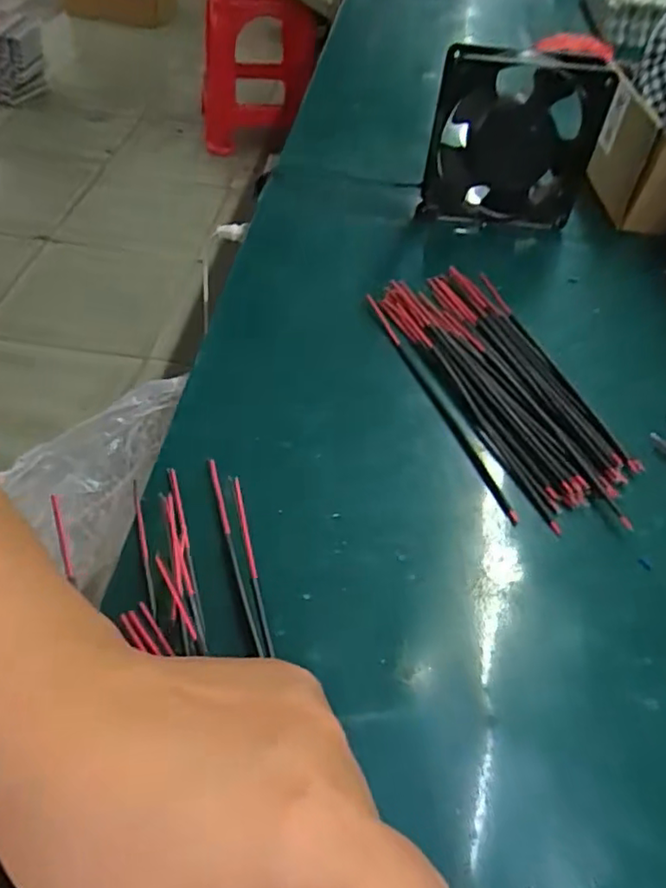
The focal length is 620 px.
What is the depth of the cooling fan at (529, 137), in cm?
47.4
